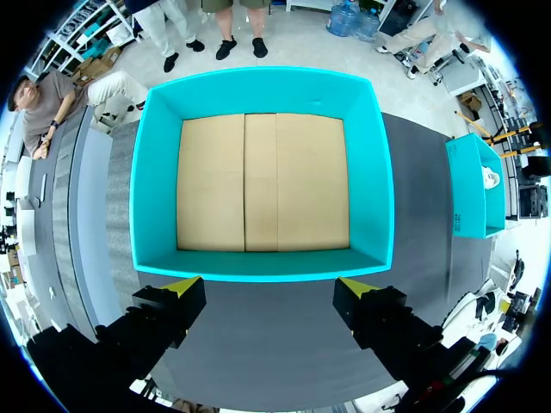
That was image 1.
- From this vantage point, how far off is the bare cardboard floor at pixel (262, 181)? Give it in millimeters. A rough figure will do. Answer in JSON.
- {"result_mm": 342}
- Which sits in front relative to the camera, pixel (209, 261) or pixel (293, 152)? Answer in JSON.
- {"result": "pixel (209, 261)"}
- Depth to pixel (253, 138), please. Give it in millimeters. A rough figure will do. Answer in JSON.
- {"result_mm": 341}
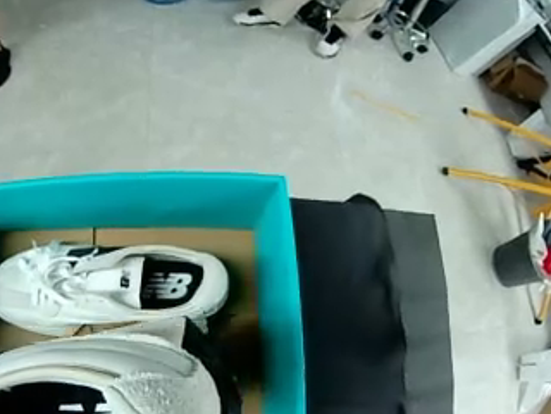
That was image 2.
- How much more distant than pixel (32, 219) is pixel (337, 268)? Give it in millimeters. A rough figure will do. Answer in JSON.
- {"result_mm": 124}
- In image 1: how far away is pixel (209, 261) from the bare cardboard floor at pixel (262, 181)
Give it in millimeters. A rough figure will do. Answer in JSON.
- {"result_mm": 175}
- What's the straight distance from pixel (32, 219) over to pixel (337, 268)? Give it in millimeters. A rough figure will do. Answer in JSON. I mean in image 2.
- {"result_mm": 407}
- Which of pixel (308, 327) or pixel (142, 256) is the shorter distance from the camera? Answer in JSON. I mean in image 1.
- {"result": "pixel (142, 256)"}
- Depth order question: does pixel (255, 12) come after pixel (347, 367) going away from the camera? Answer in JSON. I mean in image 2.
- {"result": true}
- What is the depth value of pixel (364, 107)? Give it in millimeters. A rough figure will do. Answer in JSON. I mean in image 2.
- {"result_mm": 1775}
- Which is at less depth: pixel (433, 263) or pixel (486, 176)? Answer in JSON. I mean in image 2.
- {"result": "pixel (433, 263)"}
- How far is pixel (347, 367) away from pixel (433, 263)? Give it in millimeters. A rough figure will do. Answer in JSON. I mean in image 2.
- {"result_mm": 232}
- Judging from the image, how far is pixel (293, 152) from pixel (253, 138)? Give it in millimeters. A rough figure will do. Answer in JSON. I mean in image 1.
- {"result_mm": 85}
